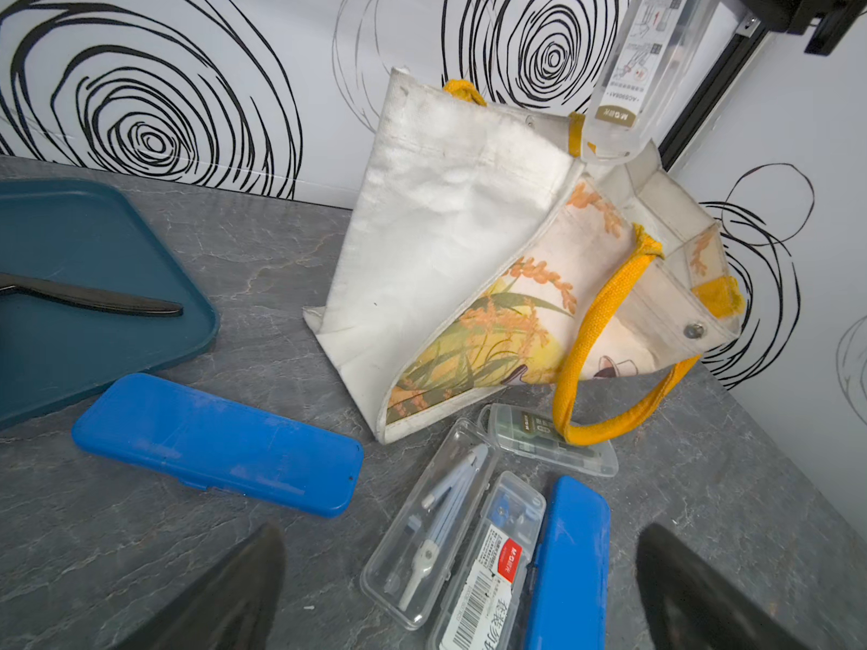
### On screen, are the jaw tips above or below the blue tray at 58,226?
below

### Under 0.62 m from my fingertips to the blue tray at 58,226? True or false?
true

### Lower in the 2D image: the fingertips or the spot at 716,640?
the spot at 716,640

